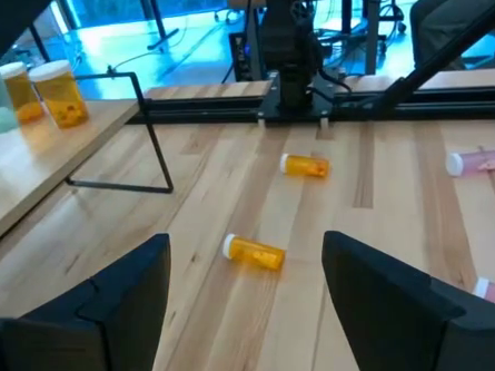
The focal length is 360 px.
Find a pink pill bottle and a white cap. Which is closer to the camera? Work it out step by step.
Pink pill bottle: at (465, 164), depth ≈ 43.8 cm
White cap: at (49, 70), depth ≈ 38.9 cm
Comparison: 38.9 < 43.8
Closer to the camera: white cap
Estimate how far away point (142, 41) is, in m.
4.262
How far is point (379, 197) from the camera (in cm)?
44.4
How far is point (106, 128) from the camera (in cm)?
40.1
